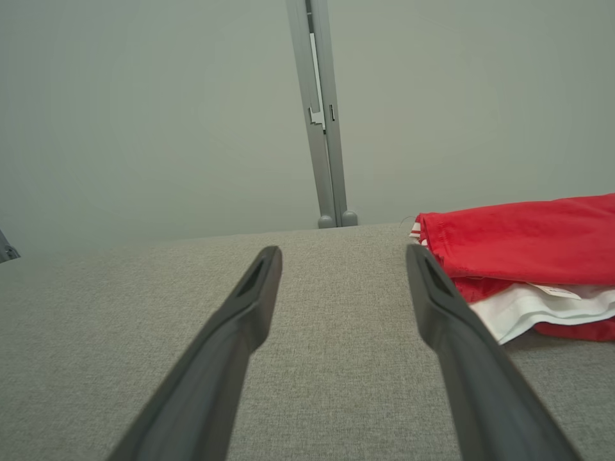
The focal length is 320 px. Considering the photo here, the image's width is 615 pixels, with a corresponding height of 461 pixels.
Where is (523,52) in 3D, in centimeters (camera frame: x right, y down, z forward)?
(33.5, -27.8, 45.2)

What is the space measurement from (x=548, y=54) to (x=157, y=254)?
65.2 centimetres

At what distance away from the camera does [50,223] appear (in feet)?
2.702

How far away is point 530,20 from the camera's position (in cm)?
43.2

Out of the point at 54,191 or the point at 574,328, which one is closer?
the point at 574,328

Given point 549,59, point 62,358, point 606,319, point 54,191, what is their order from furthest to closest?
1. point 54,191
2. point 549,59
3. point 62,358
4. point 606,319

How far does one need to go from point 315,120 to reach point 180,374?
564 millimetres

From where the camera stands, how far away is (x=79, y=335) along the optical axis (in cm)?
32.1

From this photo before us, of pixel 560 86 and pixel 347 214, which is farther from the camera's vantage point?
pixel 347 214

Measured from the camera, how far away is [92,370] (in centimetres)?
27.8

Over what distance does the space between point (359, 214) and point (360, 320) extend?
0.404 m

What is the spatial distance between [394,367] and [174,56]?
0.598 meters

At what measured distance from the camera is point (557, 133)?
48.9 centimetres

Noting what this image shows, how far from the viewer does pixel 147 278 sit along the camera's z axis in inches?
15.54

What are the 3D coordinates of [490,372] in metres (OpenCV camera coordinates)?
(0.038, 0.029, 0.062)

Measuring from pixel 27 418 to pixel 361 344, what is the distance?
266 mm

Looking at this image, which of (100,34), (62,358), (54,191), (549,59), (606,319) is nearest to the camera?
(606,319)

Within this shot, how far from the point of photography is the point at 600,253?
0.222 metres

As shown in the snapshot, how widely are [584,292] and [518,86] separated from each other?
0.405 m

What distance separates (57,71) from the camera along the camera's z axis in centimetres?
60.6

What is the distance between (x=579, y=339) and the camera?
0.226 meters

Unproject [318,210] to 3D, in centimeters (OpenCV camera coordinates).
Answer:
(2.5, -4.2, 66.7)

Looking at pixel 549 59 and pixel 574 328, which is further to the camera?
pixel 549 59
